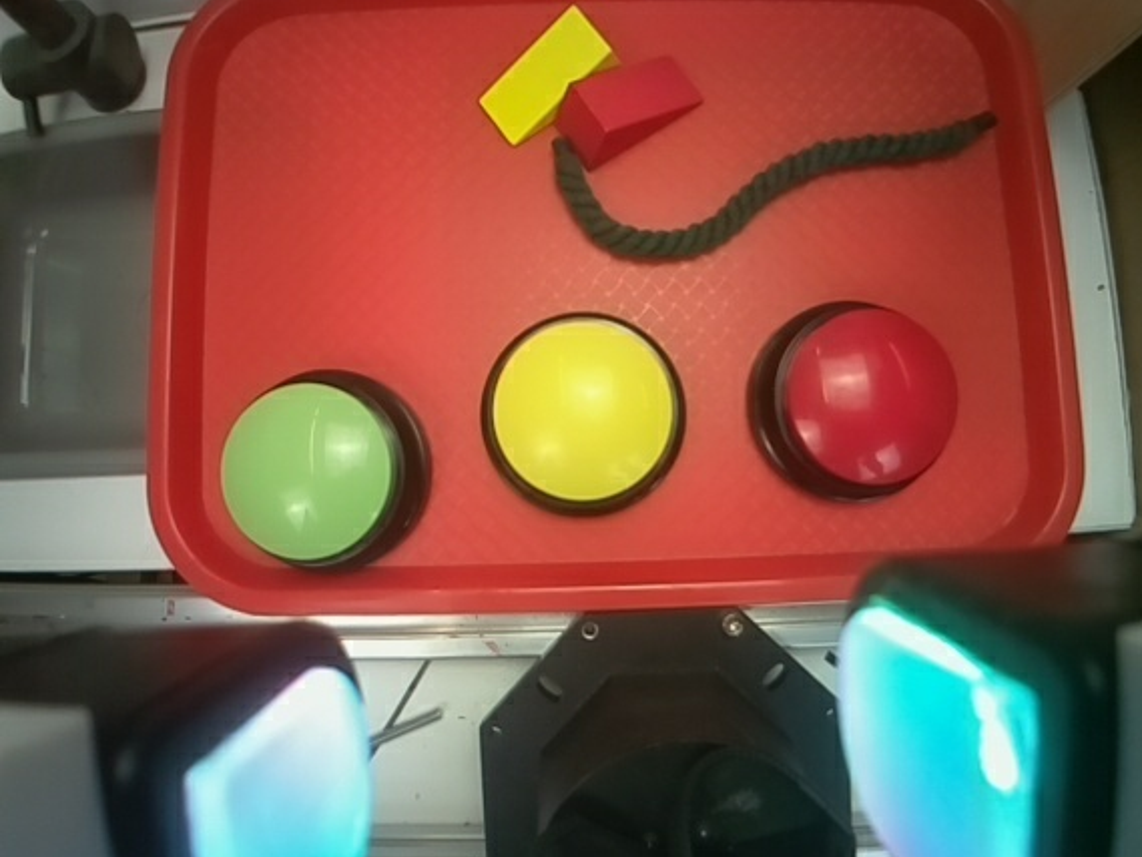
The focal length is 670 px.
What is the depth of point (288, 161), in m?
0.306
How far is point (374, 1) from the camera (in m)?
0.312
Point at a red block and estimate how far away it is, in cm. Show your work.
Pixel: (627, 107)
Edge pixels: (604, 71), (644, 139)
Size in pixels = sqrt((644 - 604)**2 + (139 - 71)**2) = 79 px
Physical size ~ 3.4 cm
Distance from the camera = focal length * physical size / size in pixels = 670 * 3.4 / 79 = 28.8 cm
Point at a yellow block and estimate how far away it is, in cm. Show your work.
Pixel: (542, 75)
Edge pixels: (494, 126), (597, 28)
Size in pixels = sqrt((597 - 494)**2 + (126 - 28)**2) = 142 px
Physical size ~ 6.3 cm
Distance from the camera = focal length * physical size / size in pixels = 670 * 6.3 / 142 = 29.7 cm
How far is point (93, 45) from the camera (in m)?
0.291
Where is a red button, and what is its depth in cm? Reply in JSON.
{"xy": [868, 394], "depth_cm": 26.4}
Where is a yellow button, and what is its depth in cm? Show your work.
Pixel: (581, 410)
Edge pixels: (513, 483), (652, 344)
Size in pixels = sqrt((652 - 513)**2 + (483 - 344)**2) = 197 px
Physical size ~ 7.8 cm
Distance from the camera = focal length * physical size / size in pixels = 670 * 7.8 / 197 = 26.5 cm
